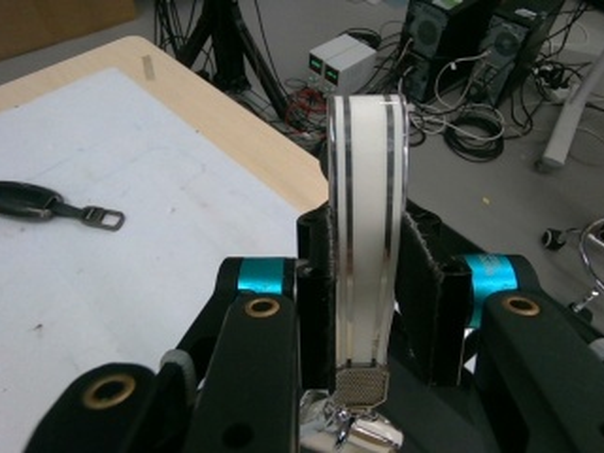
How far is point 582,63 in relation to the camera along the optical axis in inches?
64.66

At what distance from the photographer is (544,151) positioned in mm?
1309

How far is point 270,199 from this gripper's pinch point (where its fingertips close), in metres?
0.34

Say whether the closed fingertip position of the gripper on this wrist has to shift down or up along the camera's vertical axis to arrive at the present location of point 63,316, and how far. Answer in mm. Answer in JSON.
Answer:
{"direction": "down", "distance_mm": 69}

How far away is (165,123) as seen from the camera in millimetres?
513

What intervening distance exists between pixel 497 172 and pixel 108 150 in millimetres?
1223

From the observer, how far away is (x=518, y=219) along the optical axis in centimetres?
121.6

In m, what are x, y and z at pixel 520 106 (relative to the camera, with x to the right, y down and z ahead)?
(0.844, -0.464, 1.538)

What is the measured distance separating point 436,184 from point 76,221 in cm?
111.1

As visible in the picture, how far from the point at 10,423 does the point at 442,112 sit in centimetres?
151.2

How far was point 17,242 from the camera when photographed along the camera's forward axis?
40.7cm

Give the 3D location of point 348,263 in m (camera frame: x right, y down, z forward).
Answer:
(0.011, 0.009, 0.097)

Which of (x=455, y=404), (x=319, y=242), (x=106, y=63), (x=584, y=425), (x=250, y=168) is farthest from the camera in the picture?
(x=106, y=63)

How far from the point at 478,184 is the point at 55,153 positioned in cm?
118.8

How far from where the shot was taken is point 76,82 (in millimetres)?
560

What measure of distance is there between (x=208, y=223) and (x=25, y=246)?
0.17m

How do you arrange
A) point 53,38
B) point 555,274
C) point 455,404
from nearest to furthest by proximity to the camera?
point 455,404 < point 555,274 < point 53,38

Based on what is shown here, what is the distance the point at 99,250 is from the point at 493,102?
151.1 cm

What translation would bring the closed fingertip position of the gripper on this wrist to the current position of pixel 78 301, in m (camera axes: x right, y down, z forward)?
(-0.212, 0.058, 0.259)

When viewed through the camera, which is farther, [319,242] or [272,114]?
[272,114]

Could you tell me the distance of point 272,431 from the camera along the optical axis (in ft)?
0.16

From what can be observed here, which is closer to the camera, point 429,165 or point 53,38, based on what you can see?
point 429,165

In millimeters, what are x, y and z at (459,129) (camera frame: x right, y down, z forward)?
(569, -351, 1449)

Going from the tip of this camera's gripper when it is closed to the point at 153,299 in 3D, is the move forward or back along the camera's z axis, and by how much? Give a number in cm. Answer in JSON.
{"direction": "forward", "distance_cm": 26.1}

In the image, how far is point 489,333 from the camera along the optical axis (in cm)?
6.8

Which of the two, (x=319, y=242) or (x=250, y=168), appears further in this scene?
(x=250, y=168)

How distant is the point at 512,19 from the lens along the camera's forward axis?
1.30 meters
